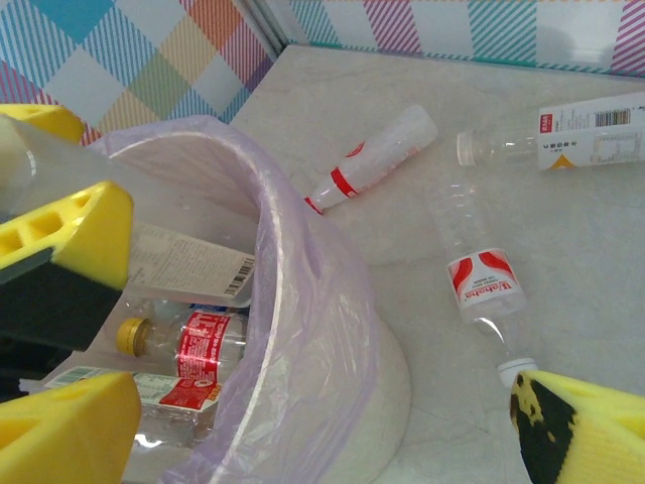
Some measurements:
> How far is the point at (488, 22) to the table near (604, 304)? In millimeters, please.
It comes to 384 mm.
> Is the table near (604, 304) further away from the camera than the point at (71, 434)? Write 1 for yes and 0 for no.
1
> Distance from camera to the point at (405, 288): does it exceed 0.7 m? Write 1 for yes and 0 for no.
0
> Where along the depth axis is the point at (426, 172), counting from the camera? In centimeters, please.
About 52.0 cm.
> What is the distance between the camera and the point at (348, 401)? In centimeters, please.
About 21.1 cm.
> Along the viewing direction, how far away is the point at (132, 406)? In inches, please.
It's about 3.6 in away.
